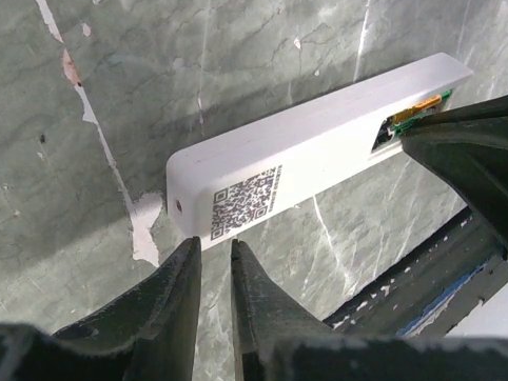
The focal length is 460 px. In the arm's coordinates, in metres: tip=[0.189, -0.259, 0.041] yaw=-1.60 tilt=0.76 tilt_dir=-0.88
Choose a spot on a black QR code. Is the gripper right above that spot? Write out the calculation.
Black QR code: at (247, 196)
Where the gripper would land: (175, 218)
Error right in the image ~ 0.018 m
Error up in the image ~ 0.013 m
Image right, in the arm's axes = (cos(yaw), sin(yaw)) = (cos(-1.60), sin(-1.60)) = (-0.029, -1.000)
Image up, in the arm's axes = (-sin(yaw), cos(yaw)) = (1.000, -0.029)
Move = error right * image right + error up * image up = 0.018 * (-0.029, -1.000) + 0.013 * (1.000, -0.029) = (0.012, -0.018) m
Target = tip + move = (0.189, -0.259) + (0.012, -0.018) = (0.201, -0.277) m
Distance to move = sqrt(0.012**2 + (-0.018)**2) = 0.022 m
Lined up (within 0.02 m)? 0.022 >= 0.02, so no
